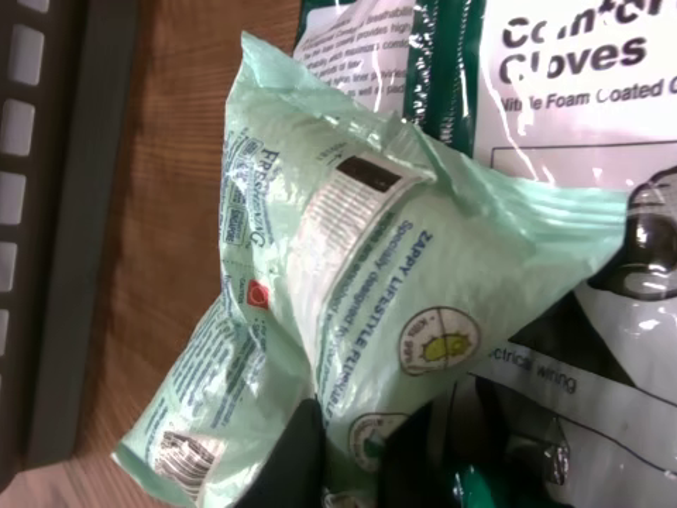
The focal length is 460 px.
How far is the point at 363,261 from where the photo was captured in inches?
2.72

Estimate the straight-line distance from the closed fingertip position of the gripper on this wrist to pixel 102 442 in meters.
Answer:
0.23

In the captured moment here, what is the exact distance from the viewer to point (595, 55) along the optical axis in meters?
0.08

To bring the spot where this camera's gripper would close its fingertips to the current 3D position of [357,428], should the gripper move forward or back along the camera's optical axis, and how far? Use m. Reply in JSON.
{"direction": "back", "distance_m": 0.024}

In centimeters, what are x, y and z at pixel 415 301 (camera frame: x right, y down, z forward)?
(1.1, 0.7, 6.6)

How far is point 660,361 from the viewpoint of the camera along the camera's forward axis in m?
0.07

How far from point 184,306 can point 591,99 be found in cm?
17.8

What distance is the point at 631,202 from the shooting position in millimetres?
72

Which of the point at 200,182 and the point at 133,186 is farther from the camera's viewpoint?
the point at 133,186

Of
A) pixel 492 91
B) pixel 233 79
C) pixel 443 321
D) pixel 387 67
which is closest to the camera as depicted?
pixel 443 321

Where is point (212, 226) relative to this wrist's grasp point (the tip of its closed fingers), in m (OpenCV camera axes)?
(-0.055, -0.046, 0.098)

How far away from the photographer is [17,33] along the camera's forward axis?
0.22 metres

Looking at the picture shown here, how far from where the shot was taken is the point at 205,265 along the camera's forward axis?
0.639 feet

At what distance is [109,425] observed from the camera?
257mm

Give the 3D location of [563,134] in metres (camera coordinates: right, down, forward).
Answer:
(0.041, -0.022, 0.081)

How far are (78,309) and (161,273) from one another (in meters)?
0.09

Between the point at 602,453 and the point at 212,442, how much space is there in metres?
0.07

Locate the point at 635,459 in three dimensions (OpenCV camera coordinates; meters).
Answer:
(0.046, 0.032, 0.068)

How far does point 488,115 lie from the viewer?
0.09m

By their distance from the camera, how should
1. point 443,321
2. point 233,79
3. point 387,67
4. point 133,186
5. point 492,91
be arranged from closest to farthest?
1. point 443,321
2. point 492,91
3. point 387,67
4. point 233,79
5. point 133,186

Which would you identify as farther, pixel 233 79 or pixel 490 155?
pixel 233 79

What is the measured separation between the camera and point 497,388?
0.292ft

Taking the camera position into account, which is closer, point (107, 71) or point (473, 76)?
point (473, 76)

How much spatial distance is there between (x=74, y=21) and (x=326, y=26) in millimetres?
178

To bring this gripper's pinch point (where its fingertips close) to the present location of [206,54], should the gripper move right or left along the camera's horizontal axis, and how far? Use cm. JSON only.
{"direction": "left", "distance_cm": 6.2}

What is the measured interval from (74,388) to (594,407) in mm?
298
